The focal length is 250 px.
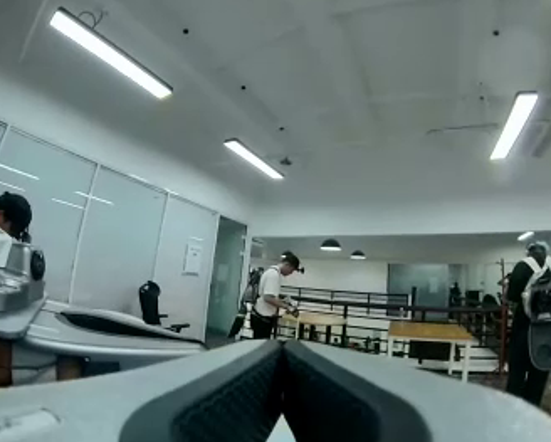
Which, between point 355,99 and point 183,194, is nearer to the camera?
point 355,99

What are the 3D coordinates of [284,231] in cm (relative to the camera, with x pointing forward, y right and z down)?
(482.6, 17.6, 19.6)

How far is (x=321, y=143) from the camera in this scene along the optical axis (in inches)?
166.51

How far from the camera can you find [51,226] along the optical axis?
7.065ft

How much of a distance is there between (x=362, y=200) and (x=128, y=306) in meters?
3.901

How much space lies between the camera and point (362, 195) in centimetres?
428.6

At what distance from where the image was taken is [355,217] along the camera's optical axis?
4.258 m

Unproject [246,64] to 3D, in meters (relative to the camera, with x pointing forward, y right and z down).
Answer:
(2.684, -0.358, -1.841)

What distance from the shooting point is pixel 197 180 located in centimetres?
396.4

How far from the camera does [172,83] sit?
9.861ft

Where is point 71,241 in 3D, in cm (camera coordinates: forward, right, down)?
(232.6, -220.2, 23.1)

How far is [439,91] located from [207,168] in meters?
3.602

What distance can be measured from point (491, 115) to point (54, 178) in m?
5.370

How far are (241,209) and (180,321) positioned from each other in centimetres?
228.8

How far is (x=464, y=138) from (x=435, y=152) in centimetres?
56.6

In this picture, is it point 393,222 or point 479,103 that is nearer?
point 479,103

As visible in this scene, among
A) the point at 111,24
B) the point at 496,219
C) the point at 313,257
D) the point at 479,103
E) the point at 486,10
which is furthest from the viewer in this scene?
the point at 313,257

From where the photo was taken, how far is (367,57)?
233.6cm

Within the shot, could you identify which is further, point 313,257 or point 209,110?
point 313,257

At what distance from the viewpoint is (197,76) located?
2813mm

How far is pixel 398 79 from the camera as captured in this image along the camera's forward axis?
99.81 inches

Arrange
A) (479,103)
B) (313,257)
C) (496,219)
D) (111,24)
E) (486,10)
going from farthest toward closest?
(313,257) → (496,219) → (479,103) → (111,24) → (486,10)

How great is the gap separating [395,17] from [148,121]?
10.536ft
